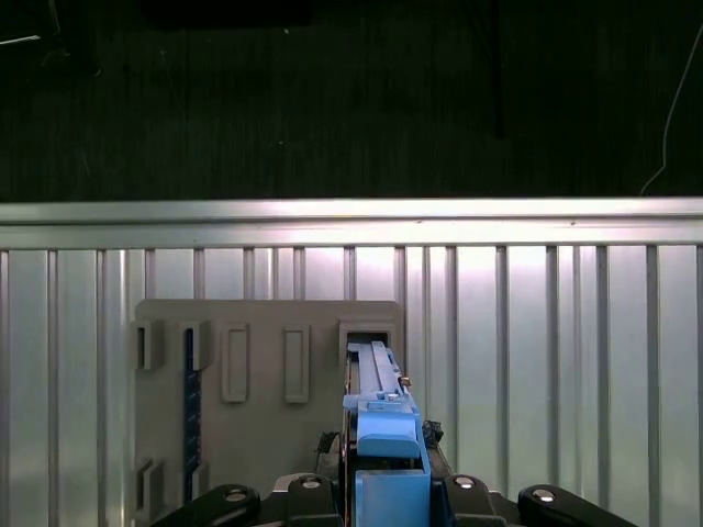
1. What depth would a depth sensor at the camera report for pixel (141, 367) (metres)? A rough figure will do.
0.31 meters
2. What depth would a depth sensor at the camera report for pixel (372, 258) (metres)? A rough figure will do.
0.34 meters
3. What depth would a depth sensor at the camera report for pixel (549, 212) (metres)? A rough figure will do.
0.34 meters
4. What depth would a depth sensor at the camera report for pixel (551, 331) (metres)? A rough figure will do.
0.34 meters
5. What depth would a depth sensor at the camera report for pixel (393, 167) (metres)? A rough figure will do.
1.14 meters
